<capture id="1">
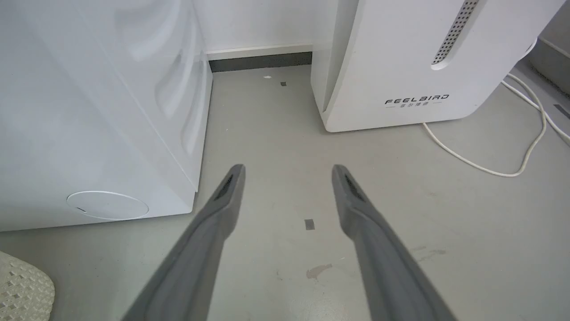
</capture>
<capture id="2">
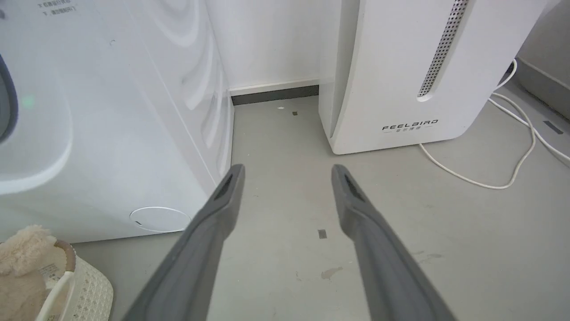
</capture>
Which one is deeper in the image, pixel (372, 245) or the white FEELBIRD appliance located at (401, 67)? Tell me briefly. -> The white FEELBIRD appliance located at (401, 67) is deeper.
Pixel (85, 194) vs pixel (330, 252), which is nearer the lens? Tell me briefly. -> That would be pixel (85, 194).
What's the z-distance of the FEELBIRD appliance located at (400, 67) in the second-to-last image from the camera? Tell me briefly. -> Around 386 mm.
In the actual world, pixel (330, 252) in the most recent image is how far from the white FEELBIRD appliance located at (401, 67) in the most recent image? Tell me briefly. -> It comes to 396 mm.
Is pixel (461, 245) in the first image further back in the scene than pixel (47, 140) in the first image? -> yes
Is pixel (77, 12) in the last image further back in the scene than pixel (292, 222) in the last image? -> no
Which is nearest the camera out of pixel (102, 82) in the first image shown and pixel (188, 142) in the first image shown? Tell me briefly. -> Pixel (102, 82) in the first image shown sits closer.
